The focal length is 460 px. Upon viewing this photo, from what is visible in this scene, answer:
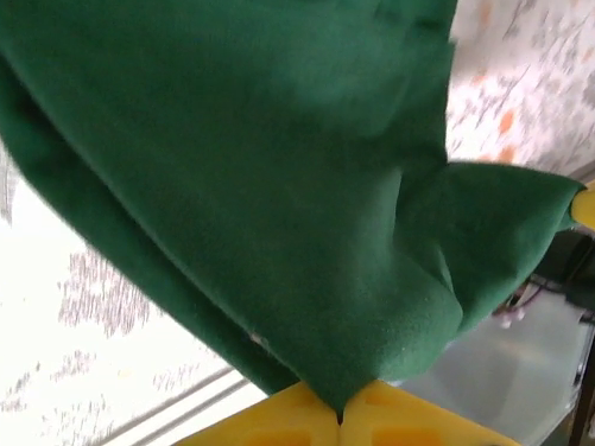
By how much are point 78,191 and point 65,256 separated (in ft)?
0.180

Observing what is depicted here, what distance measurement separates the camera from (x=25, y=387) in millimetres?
230

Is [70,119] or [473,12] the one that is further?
[473,12]

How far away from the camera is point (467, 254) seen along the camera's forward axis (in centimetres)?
23.5

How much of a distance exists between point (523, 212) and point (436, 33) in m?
0.130

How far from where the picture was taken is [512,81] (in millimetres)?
386

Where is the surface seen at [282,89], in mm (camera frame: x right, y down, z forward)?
(-8, -67, 235)

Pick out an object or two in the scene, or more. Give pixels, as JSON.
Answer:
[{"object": "green t-shirt", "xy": [244, 158]}]

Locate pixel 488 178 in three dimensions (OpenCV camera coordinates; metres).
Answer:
(0.111, -0.026, 0.262)

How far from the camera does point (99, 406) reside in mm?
257

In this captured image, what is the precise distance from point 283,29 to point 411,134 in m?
0.105

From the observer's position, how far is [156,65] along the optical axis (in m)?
0.199

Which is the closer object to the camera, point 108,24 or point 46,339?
point 108,24

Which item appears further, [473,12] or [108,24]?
[473,12]

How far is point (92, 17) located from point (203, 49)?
0.149ft

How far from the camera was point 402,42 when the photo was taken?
27.6 centimetres

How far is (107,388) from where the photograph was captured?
0.839ft

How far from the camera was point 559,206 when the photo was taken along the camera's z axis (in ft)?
0.785
